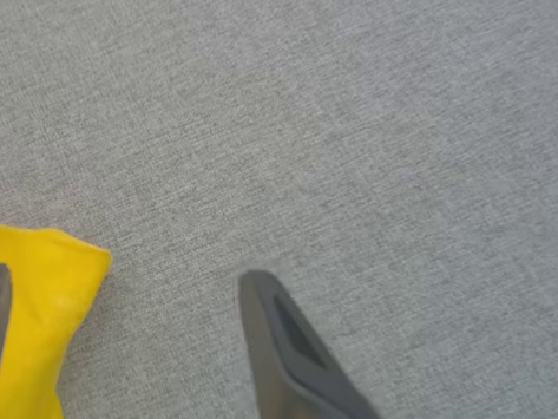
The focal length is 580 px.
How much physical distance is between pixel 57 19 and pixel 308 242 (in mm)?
128

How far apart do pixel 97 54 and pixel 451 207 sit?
0.424ft

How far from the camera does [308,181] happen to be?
19.7cm

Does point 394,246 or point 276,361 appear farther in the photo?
point 394,246

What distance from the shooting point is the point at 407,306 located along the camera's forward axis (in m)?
0.19

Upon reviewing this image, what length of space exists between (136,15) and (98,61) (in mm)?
25

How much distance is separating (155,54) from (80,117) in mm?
36

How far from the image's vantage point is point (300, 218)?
0.629 feet

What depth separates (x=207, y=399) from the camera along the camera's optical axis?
0.17 m

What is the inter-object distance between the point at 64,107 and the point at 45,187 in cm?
3.2

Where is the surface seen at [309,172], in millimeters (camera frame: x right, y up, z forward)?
(9, 12, 198)

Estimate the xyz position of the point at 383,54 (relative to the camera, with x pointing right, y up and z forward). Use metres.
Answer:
(0.034, 0.053, 0.219)

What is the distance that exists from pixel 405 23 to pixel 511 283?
95 mm

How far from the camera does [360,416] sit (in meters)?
0.08

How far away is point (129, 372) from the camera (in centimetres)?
16.8

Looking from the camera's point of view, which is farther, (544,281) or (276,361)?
(544,281)

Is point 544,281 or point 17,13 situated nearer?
point 544,281

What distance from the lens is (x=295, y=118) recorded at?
20.5 centimetres

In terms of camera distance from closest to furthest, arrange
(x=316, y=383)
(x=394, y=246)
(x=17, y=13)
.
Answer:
1. (x=316, y=383)
2. (x=394, y=246)
3. (x=17, y=13)

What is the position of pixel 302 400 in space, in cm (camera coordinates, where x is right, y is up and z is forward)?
(0.3, -2.5, 8.0)

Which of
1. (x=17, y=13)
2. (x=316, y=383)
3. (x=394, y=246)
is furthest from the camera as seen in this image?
(x=17, y=13)

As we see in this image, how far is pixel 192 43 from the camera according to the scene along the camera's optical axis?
0.704 feet

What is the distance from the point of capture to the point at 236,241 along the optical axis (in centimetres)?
18.7
